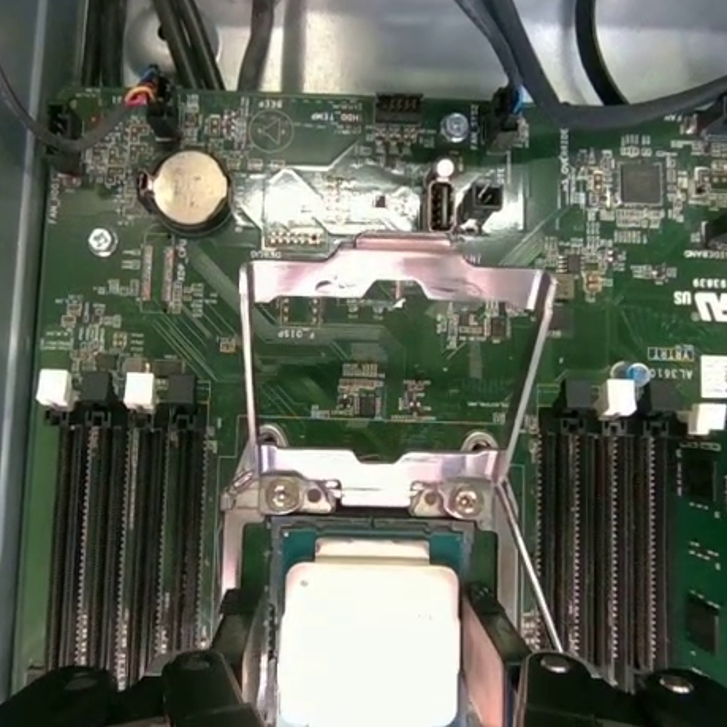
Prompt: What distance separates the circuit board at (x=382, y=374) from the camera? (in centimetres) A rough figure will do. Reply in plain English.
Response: The estimated depth of the circuit board at (x=382, y=374) from the camera is 17 centimetres.

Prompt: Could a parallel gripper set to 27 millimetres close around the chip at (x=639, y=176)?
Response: yes

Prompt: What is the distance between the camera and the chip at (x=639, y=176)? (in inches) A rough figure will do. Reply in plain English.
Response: Relative to the camera, the chip at (x=639, y=176) sits at a depth of 7 inches.

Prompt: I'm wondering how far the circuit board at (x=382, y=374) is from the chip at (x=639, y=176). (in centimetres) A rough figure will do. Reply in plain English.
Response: The distance separating the chip at (x=639, y=176) and the circuit board at (x=382, y=374) is roughly 9 centimetres.

